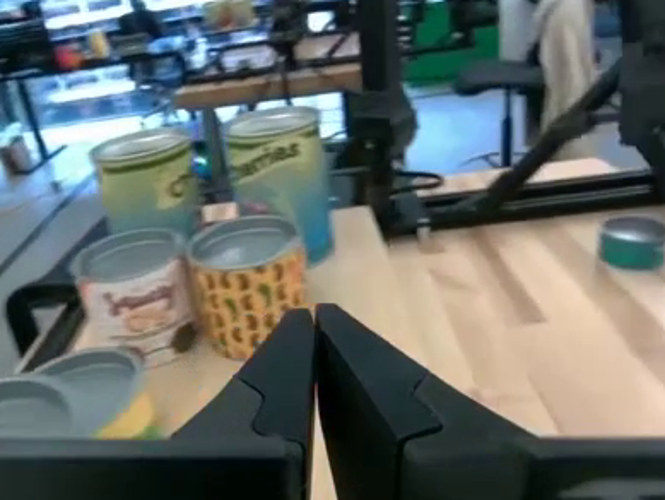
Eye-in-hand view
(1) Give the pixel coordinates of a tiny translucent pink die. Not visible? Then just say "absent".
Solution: absent
